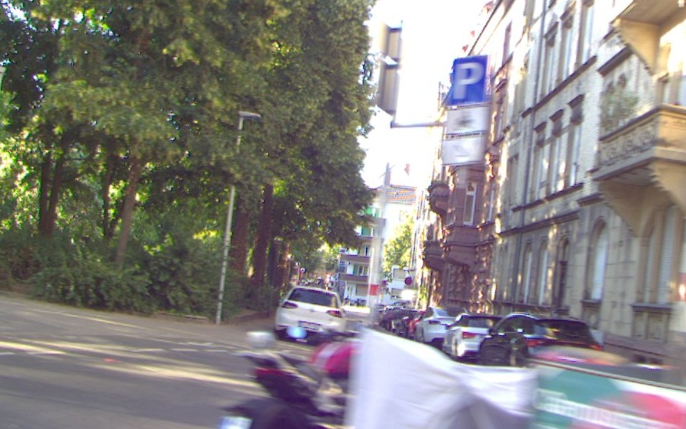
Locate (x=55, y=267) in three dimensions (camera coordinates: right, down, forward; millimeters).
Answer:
(-6966, 1272, 19132)

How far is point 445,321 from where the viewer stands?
26418mm

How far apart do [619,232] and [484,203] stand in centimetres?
1858

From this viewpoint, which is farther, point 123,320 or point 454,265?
point 454,265

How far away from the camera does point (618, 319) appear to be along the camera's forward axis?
1827 centimetres

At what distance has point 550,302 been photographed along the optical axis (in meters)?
24.6

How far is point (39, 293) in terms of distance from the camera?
54.0 ft

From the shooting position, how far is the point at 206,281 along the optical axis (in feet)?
64.2

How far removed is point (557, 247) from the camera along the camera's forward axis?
24643 millimetres

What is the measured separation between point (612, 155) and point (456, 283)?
1082 inches

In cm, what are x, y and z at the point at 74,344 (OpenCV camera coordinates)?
(-378, 178, 1102)

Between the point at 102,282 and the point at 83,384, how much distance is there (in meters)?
9.42

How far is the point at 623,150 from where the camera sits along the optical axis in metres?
16.8

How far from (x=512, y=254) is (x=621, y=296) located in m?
12.0

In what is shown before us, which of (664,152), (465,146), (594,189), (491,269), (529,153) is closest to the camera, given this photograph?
(465,146)

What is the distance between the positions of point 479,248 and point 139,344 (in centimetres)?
2734

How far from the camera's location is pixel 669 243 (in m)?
16.5

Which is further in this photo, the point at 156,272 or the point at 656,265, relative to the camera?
the point at 156,272

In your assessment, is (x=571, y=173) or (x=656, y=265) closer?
(x=656, y=265)

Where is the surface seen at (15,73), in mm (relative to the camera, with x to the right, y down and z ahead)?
(-8134, -3308, 20145)

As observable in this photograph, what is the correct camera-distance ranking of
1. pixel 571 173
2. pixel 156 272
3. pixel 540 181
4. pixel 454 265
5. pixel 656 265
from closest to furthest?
1. pixel 656 265
2. pixel 156 272
3. pixel 571 173
4. pixel 540 181
5. pixel 454 265

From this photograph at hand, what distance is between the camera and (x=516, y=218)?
30.3 metres

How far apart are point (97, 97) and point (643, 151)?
37.0 ft
